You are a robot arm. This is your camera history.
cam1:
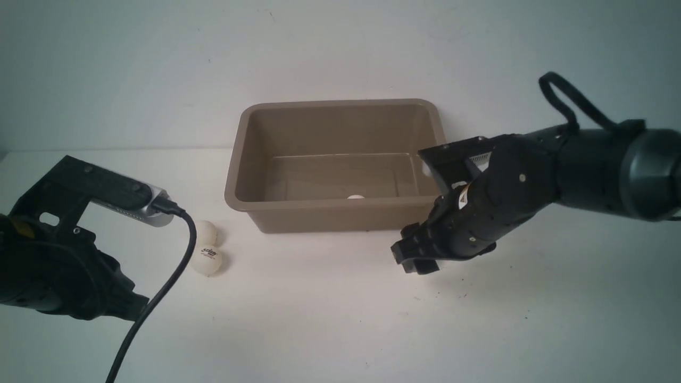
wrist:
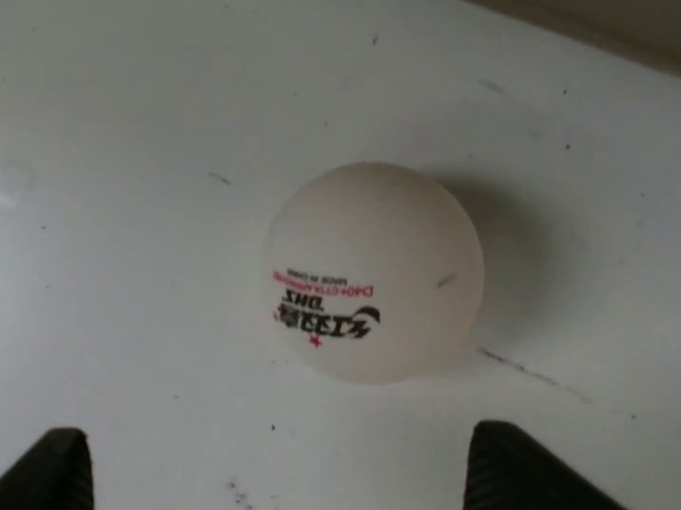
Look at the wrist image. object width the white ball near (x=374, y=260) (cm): 3.8
